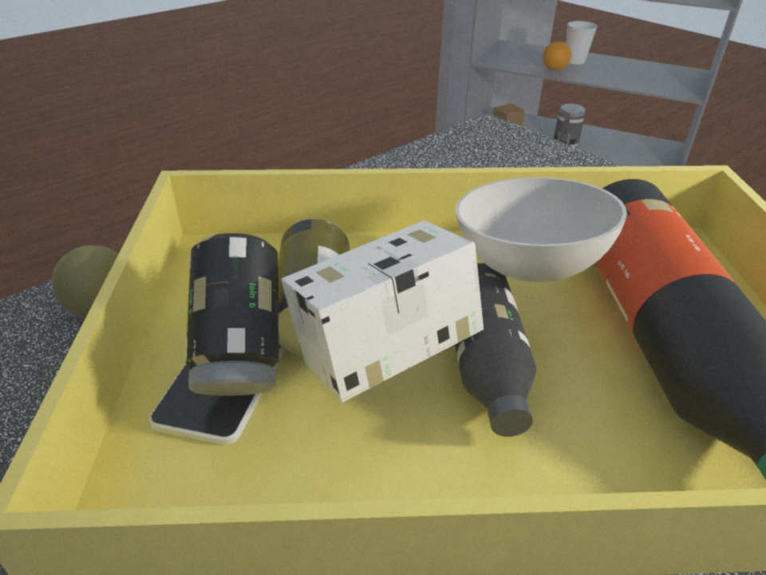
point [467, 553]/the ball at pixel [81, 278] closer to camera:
point [467, 553]
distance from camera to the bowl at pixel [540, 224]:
57 cm
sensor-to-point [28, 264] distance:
210 cm
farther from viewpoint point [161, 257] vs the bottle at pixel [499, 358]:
point [161, 257]
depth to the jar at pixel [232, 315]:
43 cm
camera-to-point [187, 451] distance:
44 cm
